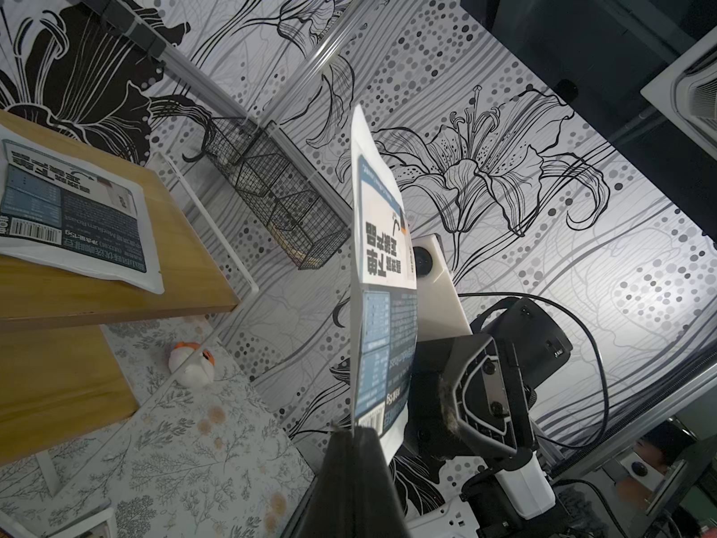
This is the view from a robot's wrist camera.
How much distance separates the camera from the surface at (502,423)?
18.2 cm
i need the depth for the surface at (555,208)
67.4 cm
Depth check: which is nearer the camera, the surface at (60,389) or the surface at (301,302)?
the surface at (60,389)
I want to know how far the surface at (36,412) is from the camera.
26.6 cm
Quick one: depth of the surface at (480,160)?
70.6 cm
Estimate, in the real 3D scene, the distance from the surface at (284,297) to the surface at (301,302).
5.0 cm
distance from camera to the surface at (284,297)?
81.3 cm
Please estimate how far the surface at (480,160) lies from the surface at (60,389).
79.0 cm
